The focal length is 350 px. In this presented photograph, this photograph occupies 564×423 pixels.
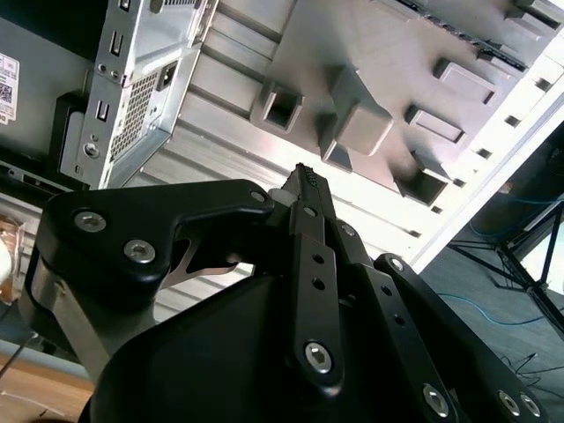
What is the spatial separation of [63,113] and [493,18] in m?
0.34

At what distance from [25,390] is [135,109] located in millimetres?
934

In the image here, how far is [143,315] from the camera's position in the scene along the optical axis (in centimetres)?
7.6

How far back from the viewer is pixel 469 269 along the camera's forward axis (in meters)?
1.50

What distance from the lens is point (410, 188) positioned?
37.3cm

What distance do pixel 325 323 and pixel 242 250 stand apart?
1.92 inches

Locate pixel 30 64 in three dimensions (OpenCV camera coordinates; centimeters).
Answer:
(-13.9, -8.0, 19.2)

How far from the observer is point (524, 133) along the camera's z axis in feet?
1.17

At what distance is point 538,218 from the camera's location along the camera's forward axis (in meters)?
1.08

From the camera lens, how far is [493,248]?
1.30m

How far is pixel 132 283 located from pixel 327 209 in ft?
0.27

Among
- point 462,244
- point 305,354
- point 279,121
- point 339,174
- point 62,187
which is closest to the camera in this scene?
point 305,354

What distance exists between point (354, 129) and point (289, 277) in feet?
0.49

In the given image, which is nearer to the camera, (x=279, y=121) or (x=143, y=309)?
(x=143, y=309)

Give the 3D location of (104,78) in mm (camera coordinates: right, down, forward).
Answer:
(-92, -68, 181)

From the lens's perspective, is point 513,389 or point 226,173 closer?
point 513,389

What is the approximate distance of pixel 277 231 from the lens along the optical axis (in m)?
0.12

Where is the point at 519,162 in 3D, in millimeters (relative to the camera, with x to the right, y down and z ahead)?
(257, -50, 372)

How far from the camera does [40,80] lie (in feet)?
0.64

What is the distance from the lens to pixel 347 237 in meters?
0.12

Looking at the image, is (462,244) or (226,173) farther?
(462,244)

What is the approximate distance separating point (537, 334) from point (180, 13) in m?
2.14

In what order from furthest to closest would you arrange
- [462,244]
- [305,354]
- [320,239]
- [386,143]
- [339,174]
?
[462,244], [339,174], [386,143], [320,239], [305,354]
